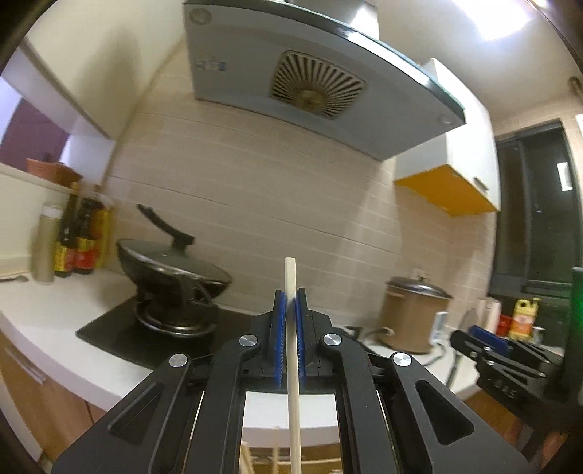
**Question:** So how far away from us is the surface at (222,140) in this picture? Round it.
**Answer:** 79 cm

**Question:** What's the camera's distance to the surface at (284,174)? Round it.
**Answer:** 85 cm

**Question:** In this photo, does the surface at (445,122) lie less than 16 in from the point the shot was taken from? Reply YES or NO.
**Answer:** NO

